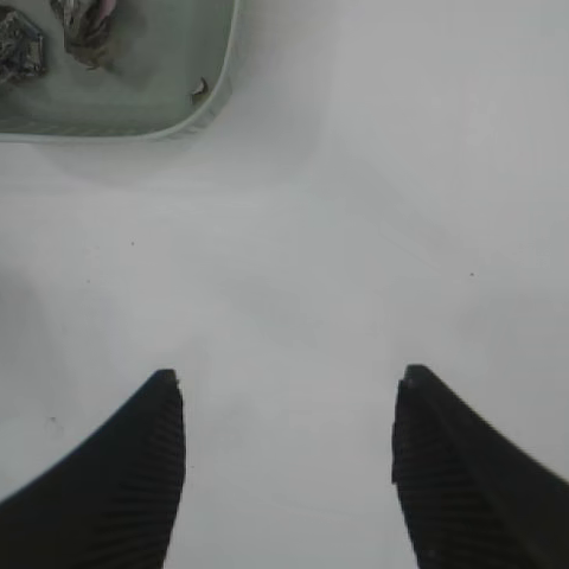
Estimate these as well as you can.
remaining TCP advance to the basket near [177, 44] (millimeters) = 223
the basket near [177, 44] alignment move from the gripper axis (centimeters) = left 5.2, up 5.1
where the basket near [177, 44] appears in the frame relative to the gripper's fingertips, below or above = above
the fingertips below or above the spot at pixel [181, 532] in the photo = above
